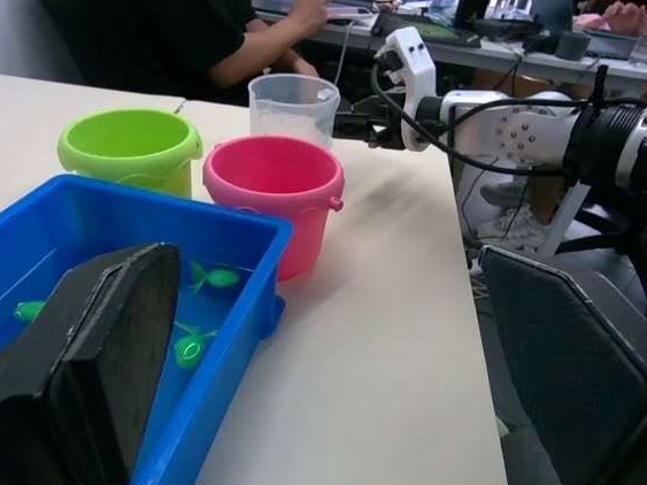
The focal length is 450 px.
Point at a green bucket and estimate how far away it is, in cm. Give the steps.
Location: (152, 135)
Edges: (64, 130), (193, 158)
Apparent span = √((193 - 64)² + (158 - 130)²) = 132 px
Real span ≈ 11.4 cm
Depth = focal length × real span / apparent span = 450 × 11.4 / 132 = 38.9 cm
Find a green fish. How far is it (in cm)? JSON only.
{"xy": [221, 278], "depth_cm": 33.4}
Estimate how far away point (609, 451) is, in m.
0.062
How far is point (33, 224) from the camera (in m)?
0.313
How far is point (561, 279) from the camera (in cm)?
7.3
